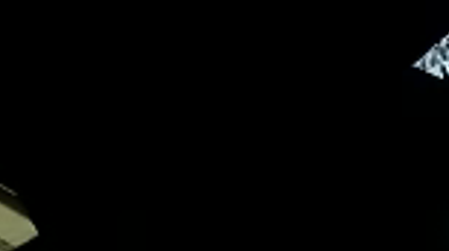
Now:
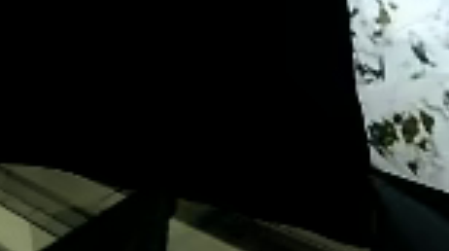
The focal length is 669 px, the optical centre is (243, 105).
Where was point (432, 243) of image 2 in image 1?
on the gripper
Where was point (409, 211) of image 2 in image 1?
on the gripper
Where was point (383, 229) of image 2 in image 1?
on the gripper
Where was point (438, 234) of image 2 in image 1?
on the gripper
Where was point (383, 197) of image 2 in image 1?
on the gripper
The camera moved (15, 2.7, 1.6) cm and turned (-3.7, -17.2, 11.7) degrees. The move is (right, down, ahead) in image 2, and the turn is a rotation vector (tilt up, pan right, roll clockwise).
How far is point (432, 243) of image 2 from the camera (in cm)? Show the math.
In image 1: it moves with the camera, so can't triangulate
Depth by eye ≈ 12.6 cm
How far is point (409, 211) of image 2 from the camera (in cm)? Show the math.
In image 1: it moves with the camera, so can't triangulate
Depth by eye ≈ 14.3 cm
